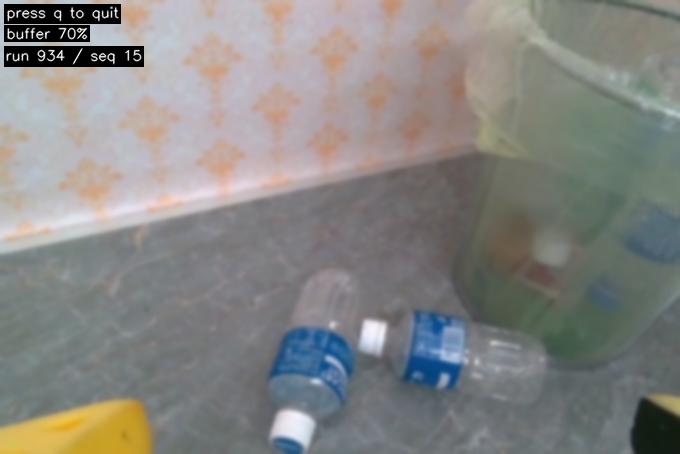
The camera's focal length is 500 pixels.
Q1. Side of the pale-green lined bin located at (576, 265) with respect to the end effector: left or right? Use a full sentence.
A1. To line up with the pale-green lined bin located at (576, 265), the gripper must shift right.

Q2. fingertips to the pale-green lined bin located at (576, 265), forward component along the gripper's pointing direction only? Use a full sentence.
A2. The fingertips would come level with the pale-green lined bin located at (576, 265) after a forward move of 29 cm.

